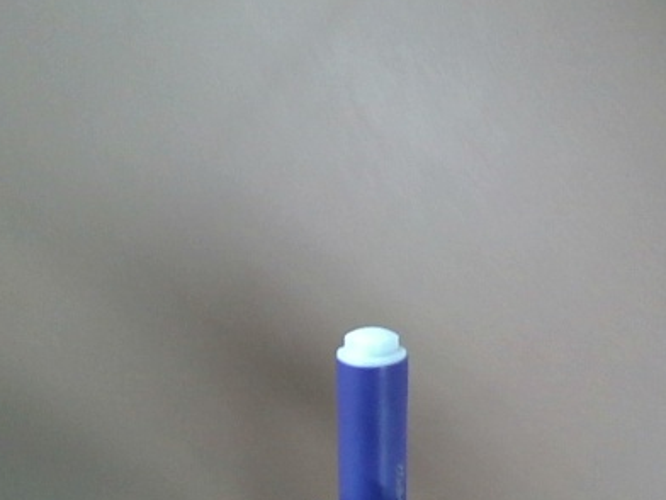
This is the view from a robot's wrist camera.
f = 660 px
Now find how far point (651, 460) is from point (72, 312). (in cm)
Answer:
35.6 centimeters.
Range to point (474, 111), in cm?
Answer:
36.8 centimeters.
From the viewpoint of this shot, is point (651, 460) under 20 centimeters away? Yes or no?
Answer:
No.
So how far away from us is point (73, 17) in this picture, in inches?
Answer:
14.5 inches.
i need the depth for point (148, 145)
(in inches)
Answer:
14.7 inches.
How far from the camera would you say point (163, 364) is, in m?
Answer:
0.385 meters.
